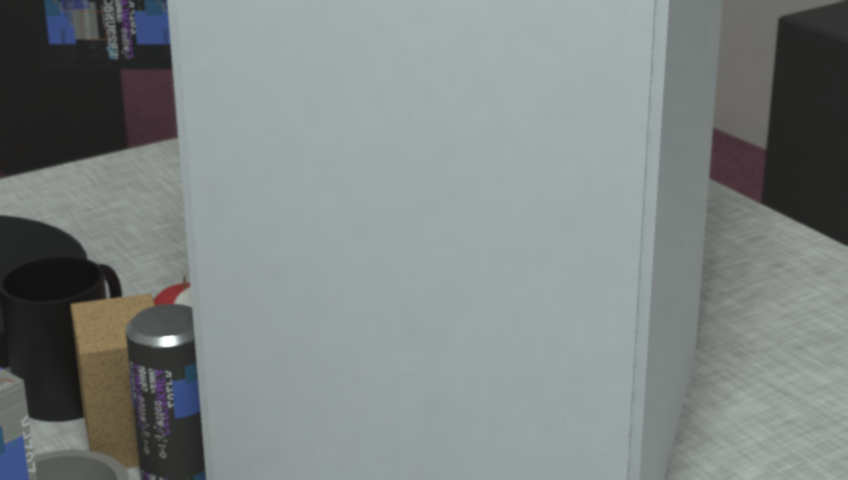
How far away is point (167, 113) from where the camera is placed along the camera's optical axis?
4.11 metres

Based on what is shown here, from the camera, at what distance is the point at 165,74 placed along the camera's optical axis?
437.7cm

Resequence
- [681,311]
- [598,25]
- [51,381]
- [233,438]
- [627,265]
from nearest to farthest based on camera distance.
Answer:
[598,25] → [627,265] → [233,438] → [681,311] → [51,381]

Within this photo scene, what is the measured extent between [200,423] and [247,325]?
0.362 feet

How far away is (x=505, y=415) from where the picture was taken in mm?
938

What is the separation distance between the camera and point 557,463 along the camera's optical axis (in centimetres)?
94.2

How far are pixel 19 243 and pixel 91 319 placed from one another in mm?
299

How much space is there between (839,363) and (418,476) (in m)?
0.42

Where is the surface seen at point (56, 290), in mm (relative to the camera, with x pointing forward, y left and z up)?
(1198, 277, -38)

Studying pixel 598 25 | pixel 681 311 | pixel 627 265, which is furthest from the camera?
pixel 681 311

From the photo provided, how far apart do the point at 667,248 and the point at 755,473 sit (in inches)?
9.39

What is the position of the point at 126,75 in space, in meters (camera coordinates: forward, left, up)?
(4.372, 0.819, 0.453)

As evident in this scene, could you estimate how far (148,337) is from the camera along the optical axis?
3.300 ft

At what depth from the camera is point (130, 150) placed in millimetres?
1628

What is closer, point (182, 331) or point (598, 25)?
point (598, 25)

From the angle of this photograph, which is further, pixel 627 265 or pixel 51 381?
pixel 51 381

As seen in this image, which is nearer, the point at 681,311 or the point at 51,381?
the point at 681,311

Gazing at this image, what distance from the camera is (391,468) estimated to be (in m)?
0.98

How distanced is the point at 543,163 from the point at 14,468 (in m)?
0.36

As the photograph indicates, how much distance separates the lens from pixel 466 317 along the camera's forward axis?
916 mm

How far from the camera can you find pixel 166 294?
48.05 inches

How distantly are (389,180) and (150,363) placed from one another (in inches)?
8.84

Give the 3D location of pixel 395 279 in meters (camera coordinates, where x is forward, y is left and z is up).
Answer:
(0.918, 0.016, -0.023)
